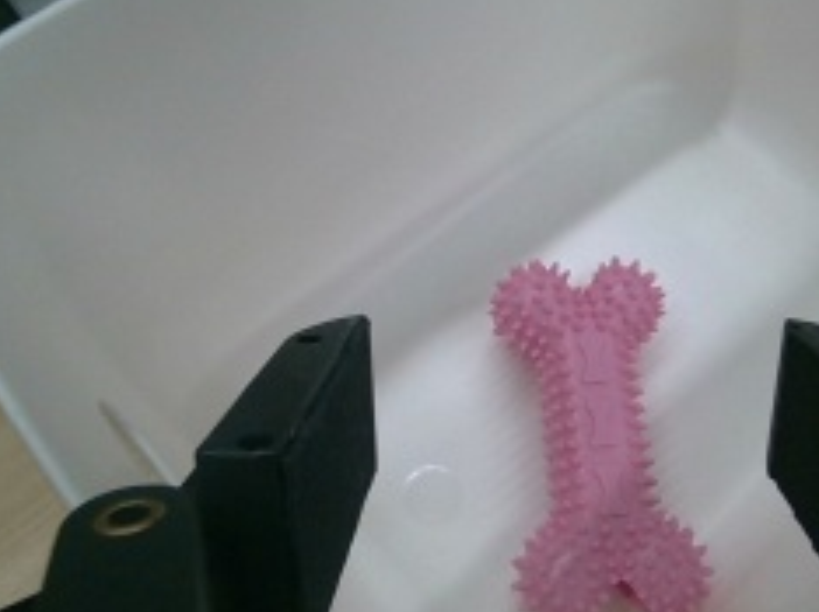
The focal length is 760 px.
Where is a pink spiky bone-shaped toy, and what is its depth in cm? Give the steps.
Location: (607, 547)
Edges: (586, 287), (613, 593)
Size in pixels = √((613 − 586)² + (593 − 287)²) = 307 px
Real size ≈ 9.6 cm
Depth = focal length × real size ÷ size in pixels = 760 × 9.6 ÷ 307 = 23.8 cm
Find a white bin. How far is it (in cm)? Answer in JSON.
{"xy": [348, 110], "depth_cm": 22.7}
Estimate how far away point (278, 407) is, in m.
0.08
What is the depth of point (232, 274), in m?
0.23
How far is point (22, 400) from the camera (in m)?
0.11
